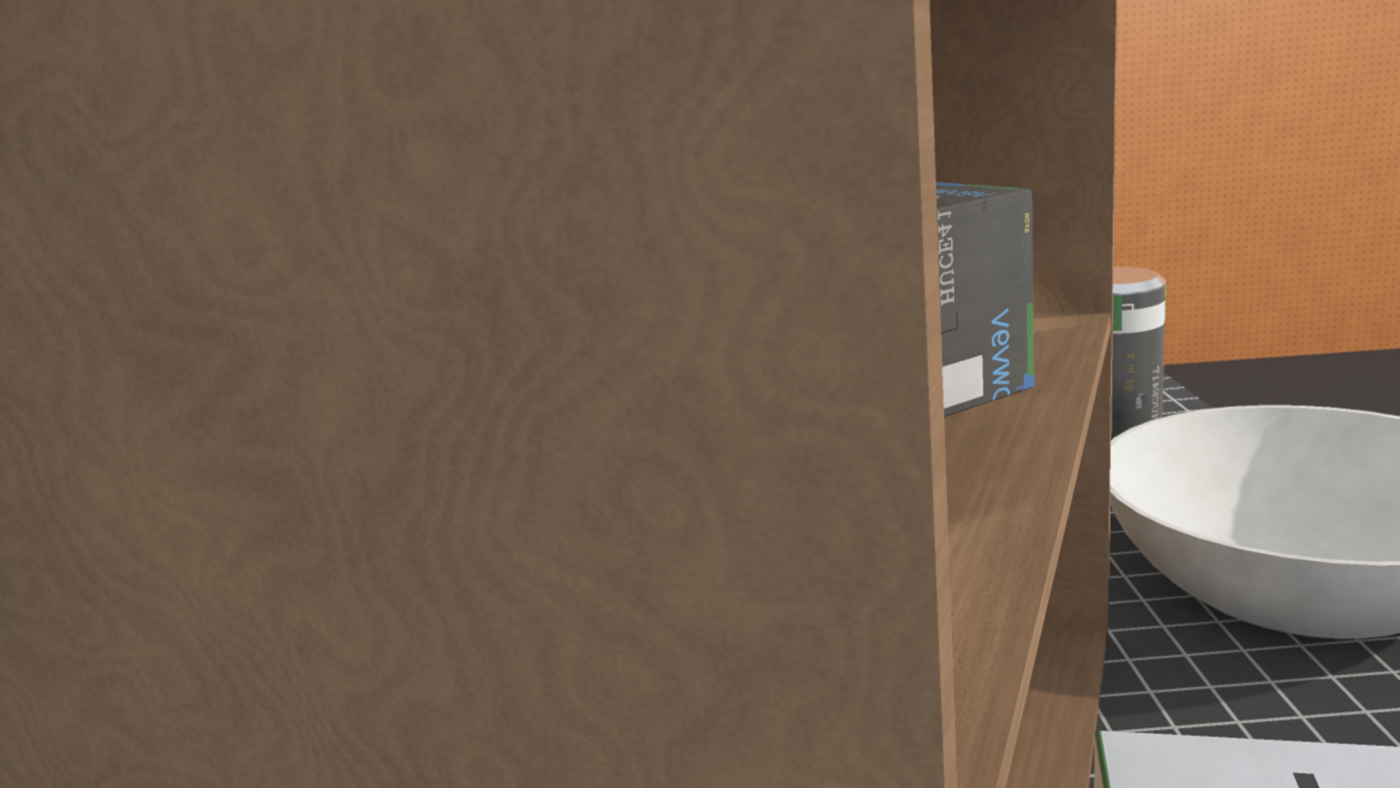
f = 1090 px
Prompt: Is the bowl at 1272,505 more distant from the camera than 96 centimetres?
Response: no

Prompt: The surface at 1233,311 is it farther from camera than the surface at 494,481?
Response: yes

Prompt: how far the bowl at 1272,505 from the surface at 1188,515
Report lengths in centimeters. Tell me briefly.
Response: Close to 4.8 centimetres.

Prompt: Which one is closer up, the surface at 925,603 or the surface at 1329,550? Answer in a sentence.
Response: The surface at 925,603 is closest.

Prompt: Give the depth of the surface at 881,643 relative to the camera. Report lengths in centimeters. Answer in a sentence.
Response: The camera is 13.4 centimetres from the surface at 881,643.

Prompt: How far away from the viewer does the surface at 1092,523 sit, in centimeters? Tell me briefly.
Response: 48.9 centimetres, roughly.

Prompt: What's the distance from my viewpoint to the surface at 1188,515, in centimeters? Answer in a sentence.
Response: The depth is 58.4 centimetres.

